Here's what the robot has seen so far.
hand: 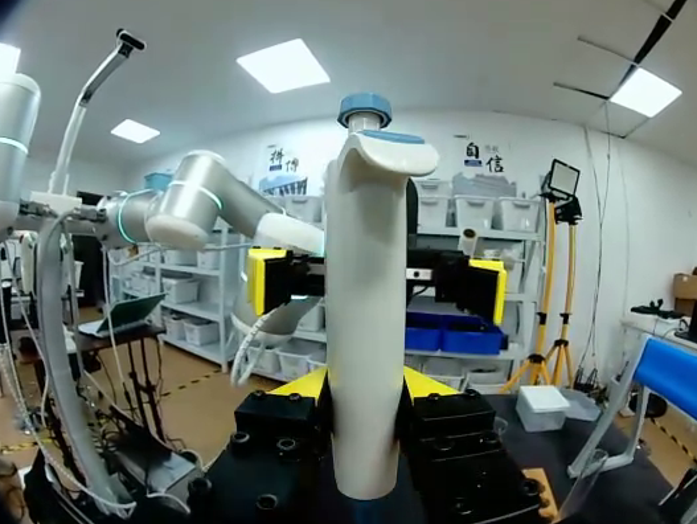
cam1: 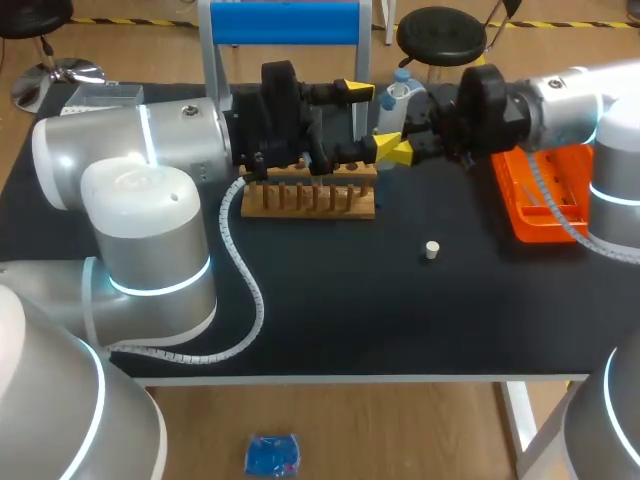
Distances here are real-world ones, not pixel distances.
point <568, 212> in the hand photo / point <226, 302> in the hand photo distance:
10.5 feet
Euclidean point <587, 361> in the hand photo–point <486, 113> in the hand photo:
8.5 feet
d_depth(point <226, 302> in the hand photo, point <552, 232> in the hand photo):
4.1 feet
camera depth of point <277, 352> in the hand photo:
7.0 feet
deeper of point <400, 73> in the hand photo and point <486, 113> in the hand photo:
point <486, 113> in the hand photo
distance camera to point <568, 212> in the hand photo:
5.2 feet
